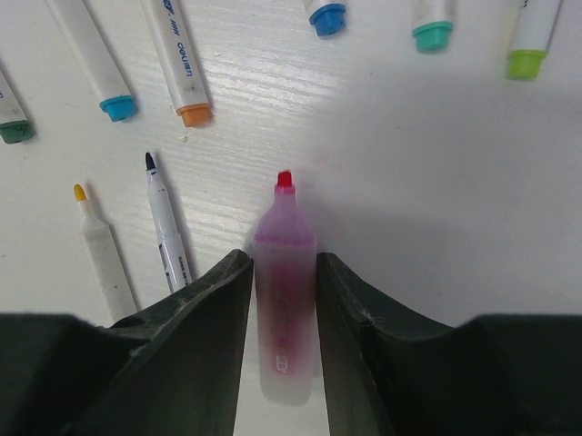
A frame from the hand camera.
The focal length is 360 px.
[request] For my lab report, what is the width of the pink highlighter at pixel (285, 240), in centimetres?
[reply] Approx. 2.4 centimetres
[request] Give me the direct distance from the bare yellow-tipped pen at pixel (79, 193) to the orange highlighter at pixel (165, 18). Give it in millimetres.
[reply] Approx. 81 millimetres
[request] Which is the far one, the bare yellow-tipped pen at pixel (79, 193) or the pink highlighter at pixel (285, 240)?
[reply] The bare yellow-tipped pen
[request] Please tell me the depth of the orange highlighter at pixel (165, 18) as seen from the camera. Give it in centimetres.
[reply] Approx. 12.7 centimetres
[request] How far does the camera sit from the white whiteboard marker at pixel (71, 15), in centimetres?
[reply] Approx. 13.3 centimetres
